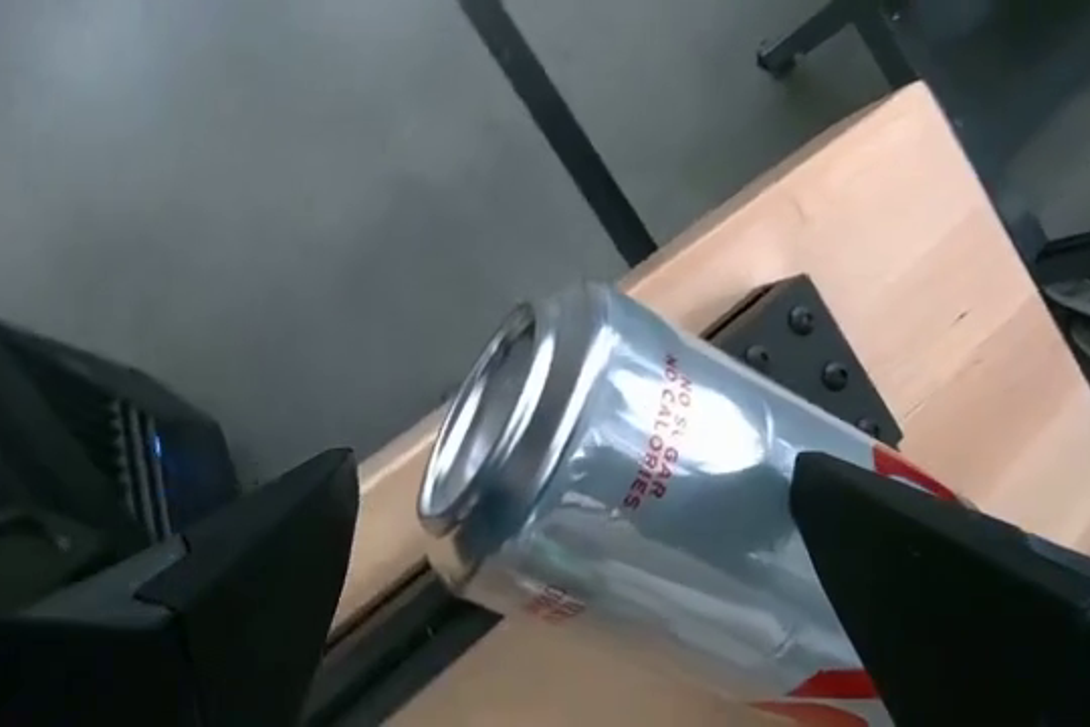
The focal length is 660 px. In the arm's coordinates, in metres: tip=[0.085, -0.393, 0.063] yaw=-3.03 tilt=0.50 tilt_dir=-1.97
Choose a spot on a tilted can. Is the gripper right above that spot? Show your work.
Tilted can: pixel (648, 495)
Going straight down, the gripper lands at: (592, 473)
Offset right in the picture ≈ 0.007 m
Offset up in the picture ≈ -0.003 m
Picture right, in the arm's axes = (cos(yaw), sin(yaw)) = (cos(-3.03), sin(-3.03)) = (-0.994, -0.111)
Picture up, in the arm's axes = (-sin(yaw), cos(yaw)) = (0.111, -0.994)
Move = offset right × picture right + offset up × picture up = 0.007 × (-0.994, -0.111) + (-0.003) × (0.111, -0.994) = (-0.007, 0.002) m
Goal = tip + move = (0.085, -0.393) + (-0.007, 0.002) = (0.078, -0.391) m
Distance to move = √((-0.007)² + 0.002²) = 0.007 m
Lined up (within 0.02 m)? 0.007 < 0.02, so yes
